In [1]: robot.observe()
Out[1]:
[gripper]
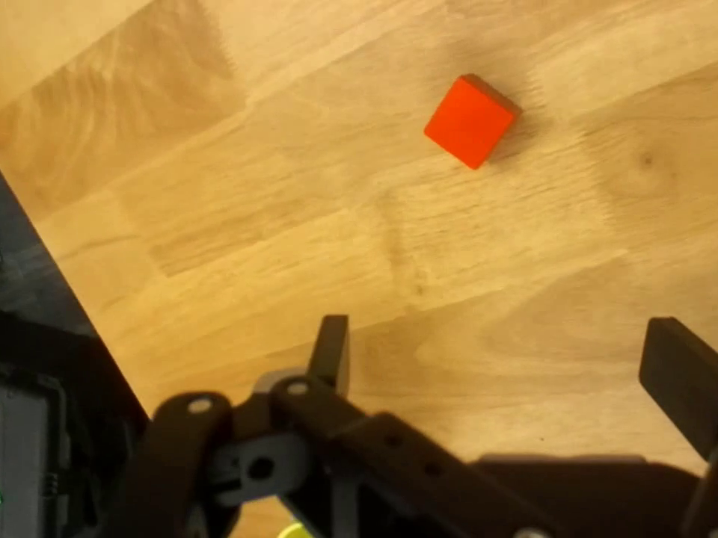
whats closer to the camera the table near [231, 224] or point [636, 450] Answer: In this photo, of the table near [231, 224] and point [636, 450], the one closer to the camera is point [636, 450].
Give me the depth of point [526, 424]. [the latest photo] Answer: From where the picture was taken, point [526, 424] is about 0.343 m away.
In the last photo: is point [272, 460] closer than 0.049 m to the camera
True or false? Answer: False.
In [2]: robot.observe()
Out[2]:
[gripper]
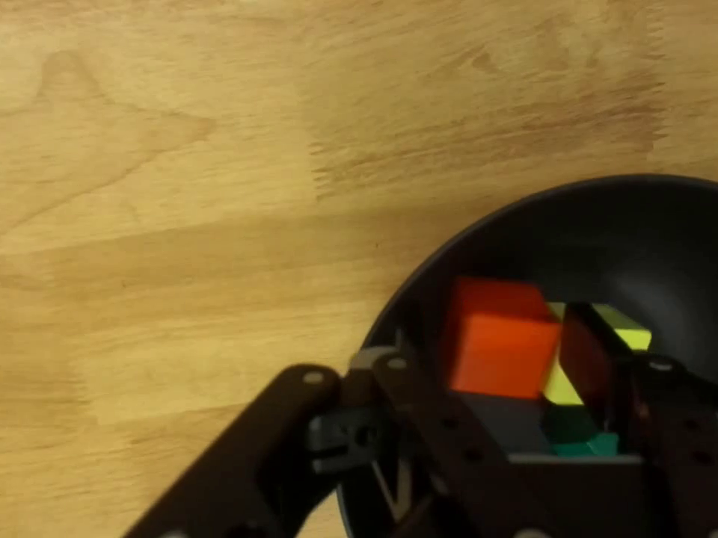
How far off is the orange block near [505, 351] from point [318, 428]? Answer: The direct distance between point [318, 428] and the orange block near [505, 351] works out to 0.079 m.
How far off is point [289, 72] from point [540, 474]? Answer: Going straight from point [540, 474] to point [289, 72] covers 0.170 m.
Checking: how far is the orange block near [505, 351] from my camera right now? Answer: The orange block near [505, 351] sits 0.169 m from the camera.
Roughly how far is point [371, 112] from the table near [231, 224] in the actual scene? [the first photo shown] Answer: The segment joining point [371, 112] and the table near [231, 224] has a length of 0.127 m.
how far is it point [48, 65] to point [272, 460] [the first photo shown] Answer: From point [48, 65] to point [272, 460] it is 0.369 m.
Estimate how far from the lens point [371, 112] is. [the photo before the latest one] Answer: In camera coordinates, point [371, 112] has a depth of 0.308 m.
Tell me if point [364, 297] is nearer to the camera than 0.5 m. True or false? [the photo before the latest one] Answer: True.
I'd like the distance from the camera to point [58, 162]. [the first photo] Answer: Along the camera's viewing axis, point [58, 162] is 0.409 m out.
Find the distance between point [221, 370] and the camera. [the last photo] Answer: Along the camera's viewing axis, point [221, 370] is 0.233 m out.
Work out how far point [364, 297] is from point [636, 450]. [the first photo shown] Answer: A straight line from point [364, 297] to point [636, 450] would be 0.190 m long.
